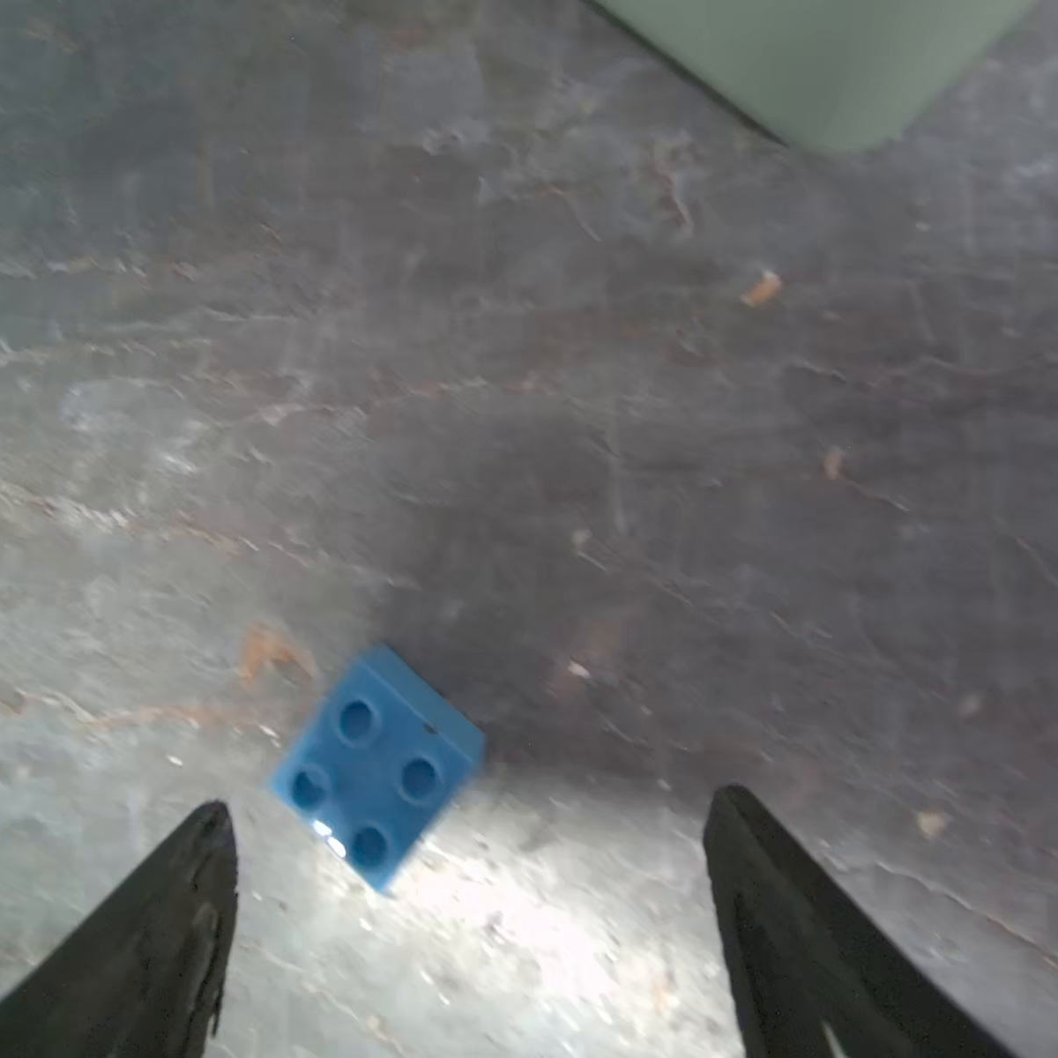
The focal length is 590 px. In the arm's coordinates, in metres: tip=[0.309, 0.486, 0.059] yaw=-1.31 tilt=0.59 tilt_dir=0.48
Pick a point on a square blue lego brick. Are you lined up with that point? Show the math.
Square blue lego brick: pixel (378, 770)
Going straight down, the gripper lands at: (496, 771)
Gap right in the image ~ -0.022 m
Gap up in the image ~ 0.005 m
Image right, in the arm's axes = (cos(yaw), sin(yaw)) = (cos(-1.31), sin(-1.31)) = (0.258, -0.966)
Image up, in the arm's axes = (-sin(yaw), cos(yaw)) = (0.966, 0.258)
Move = gap right * image right + gap up * image up = -0.022 * (0.258, -0.966) + 0.005 * (0.966, 0.258) = (-0.001, 0.023) m
New position = tip + move = (0.309, 0.486) + (-0.001, 0.023) = (0.308, 0.509) m
Distance to move = sqrt((-0.001)**2 + 0.023**2) = 0.023 m
Lined up (within 0.02 m)? 0.023 >= 0.02, so no
